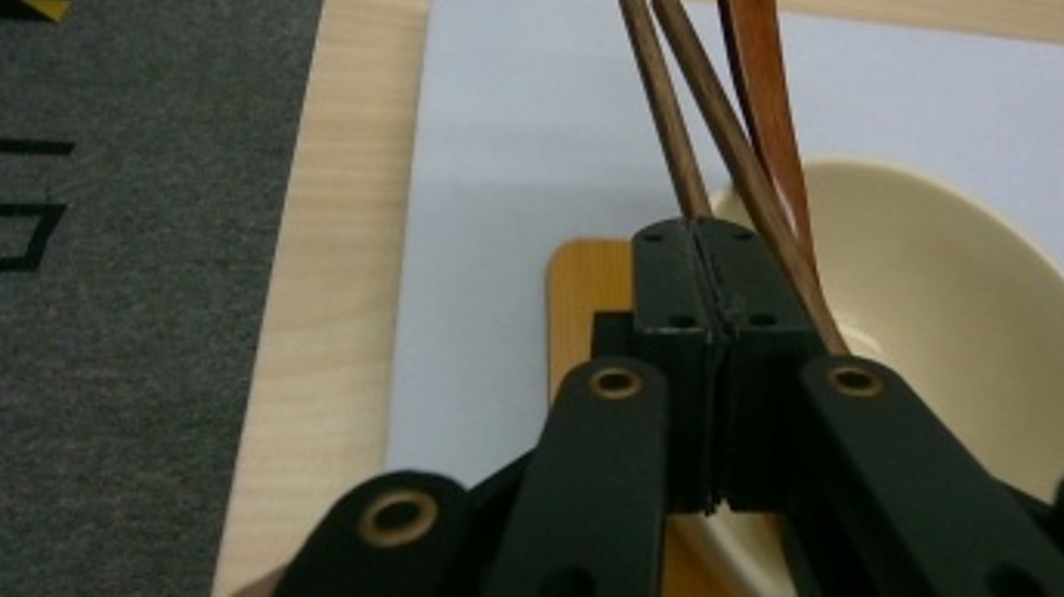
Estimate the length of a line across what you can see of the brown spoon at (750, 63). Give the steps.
Physical span ≈ 1.3 cm
Opposite edges: (731, 66), (780, 59)
Span in pixels = sqrt((780 - 731)^2 + (66 - 59)^2) = 49 px
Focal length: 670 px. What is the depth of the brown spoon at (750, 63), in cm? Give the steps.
Distance = focal length * physical span / span in pixels = 670 * 1.3 / 49 = 17.8 cm
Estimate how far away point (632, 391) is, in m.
0.070
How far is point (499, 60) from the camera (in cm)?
26.6
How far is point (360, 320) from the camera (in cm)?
21.9
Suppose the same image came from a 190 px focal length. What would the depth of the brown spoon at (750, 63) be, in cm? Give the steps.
Distance = focal length * physical span / span in pixels = 190 * 1.3 / 49 = 5.0 cm
